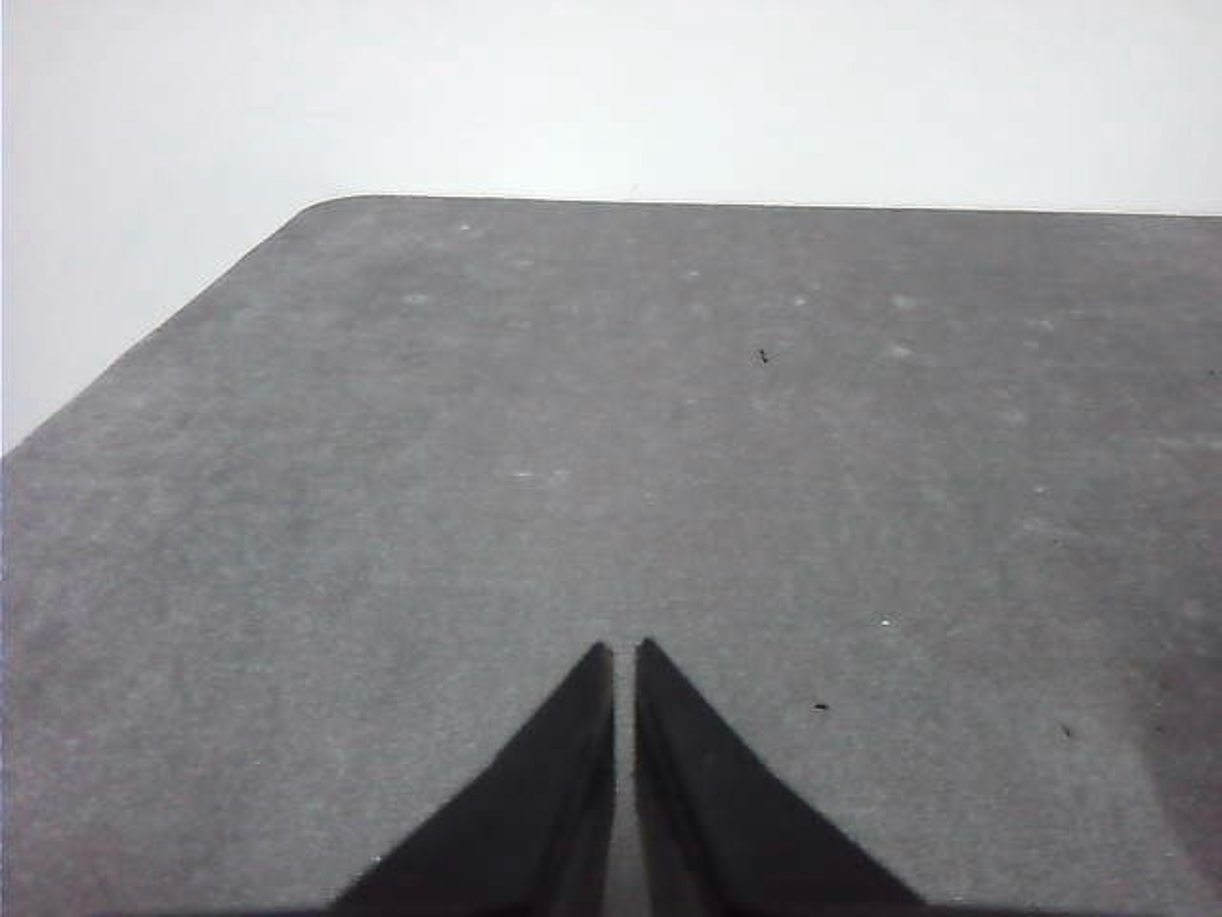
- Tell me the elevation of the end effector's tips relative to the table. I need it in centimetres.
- approximately 11.9 centimetres
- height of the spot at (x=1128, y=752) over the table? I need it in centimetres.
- approximately 0.0 centimetres
